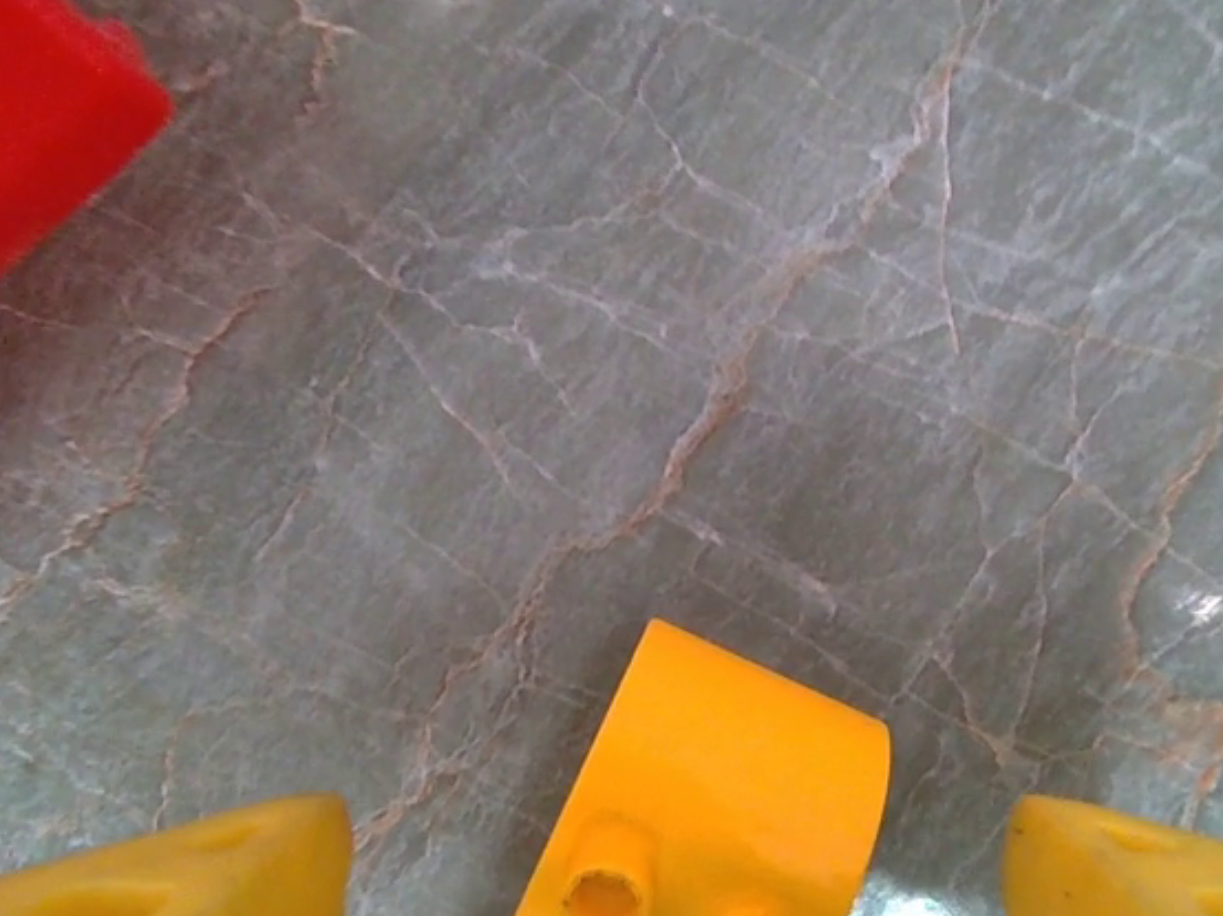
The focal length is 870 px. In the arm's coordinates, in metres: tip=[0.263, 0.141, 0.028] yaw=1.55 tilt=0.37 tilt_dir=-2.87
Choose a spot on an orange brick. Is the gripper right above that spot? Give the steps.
Orange brick: pixel (703, 875)
Spot straight below the gripper: (681, 838)
Error right in the picture ≈ 0.003 m
Error up in the picture ≈ -0.001 m
Picture right, in the arm's axes = (cos(yaw), sin(yaw)) = (cos(1.55), sin(1.55)) = (0.021, 1.000)
Picture up, in the arm's axes = (-sin(yaw), cos(yaw)) = (-1.000, 0.021)
Move = error right × picture right + error up × picture up = 0.003 × (0.021, 1.000) + (-0.001) × (-1.000, 0.021) = (0.001, 0.003) m
New position = tip + move = (0.263, 0.141) + (0.001, 0.003) = (0.264, 0.144) m
Length of the move = √(0.001² + 0.003²) = 0.003 m
Lined up (within 0.02 m)? 0.003 < 0.02, so yes
